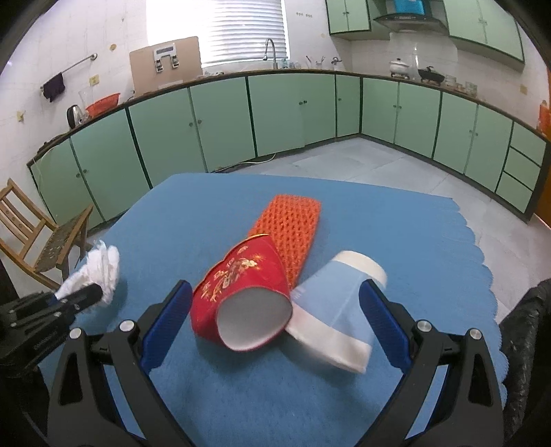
Operator: Of the point at (328, 71) and the point at (191, 262), which lies nearer to the camera?
Robot: The point at (191, 262).
Operator: Of the point at (311, 94) and the point at (111, 115), which lies nearer to the camera?
Robot: The point at (111, 115).
Operator: Of the point at (191, 156) and the point at (182, 109), which lies nearer to the camera?
Robot: The point at (182, 109).
Operator: Quick check: how far is the point at (191, 262) from the point at (191, 156)?
Robot: Approximately 134.7 cm.
